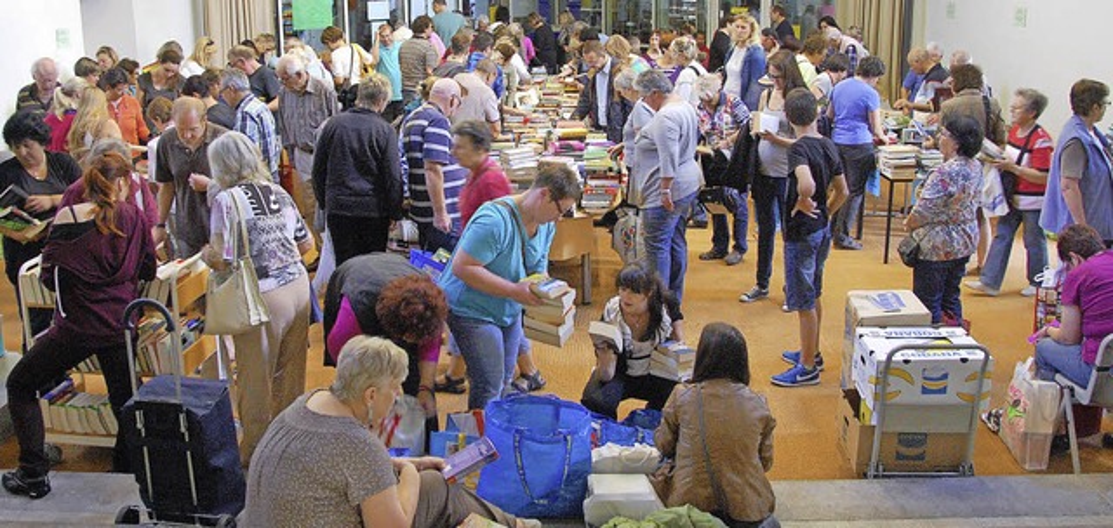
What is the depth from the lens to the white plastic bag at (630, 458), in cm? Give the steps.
Edges: (591, 458), (661, 458)
Real size across the view ≈ 26.5 cm
Size in the image = 661 - 591 = 70 px
Focal length ≈ 1180 px
Distance = focal length × real size / size in the image = 1180 × 26.5 / 70 = 446.7 cm
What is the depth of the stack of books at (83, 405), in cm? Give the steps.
Edges: (41, 408), (111, 408)
Real size across the view ≈ 31.0 cm
Size in the image = 111 - 41 = 70 px
Distance = focal length × real size / size in the image = 1180 × 31.0 / 70 = 522.6 cm
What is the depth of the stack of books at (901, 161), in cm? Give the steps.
Edges: (877, 161), (917, 161)
Real size across the view ≈ 29.2 cm
Size in the image = 917 - 877 = 40 px
Distance = focal length × real size / size in the image = 1180 × 29.2 / 40 = 861.4 cm
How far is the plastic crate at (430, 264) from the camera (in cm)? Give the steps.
Edges: (409, 254), (445, 268)
Real size across the view ≈ 19.9 cm
Size in the image = √((445 - 409)² + (268 - 254)²) = 39 px
Distance = focal length × real size / size in the image = 1180 × 19.9 / 39 = 602.1 cm
